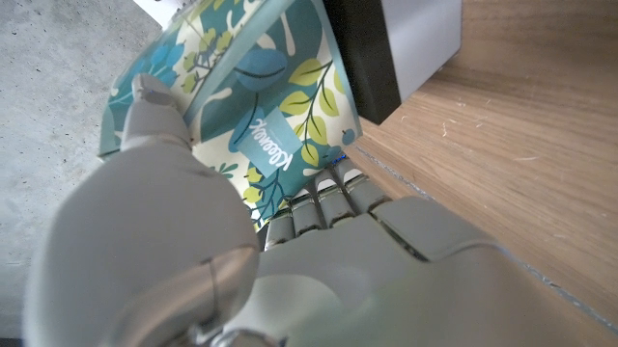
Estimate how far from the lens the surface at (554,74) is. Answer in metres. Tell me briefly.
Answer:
It's 0.124 m away.
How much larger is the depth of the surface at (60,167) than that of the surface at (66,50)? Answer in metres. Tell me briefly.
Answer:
Looks like 0.133 m.
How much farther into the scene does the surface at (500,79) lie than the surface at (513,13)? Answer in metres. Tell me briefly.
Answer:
It's 0.028 m deeper.
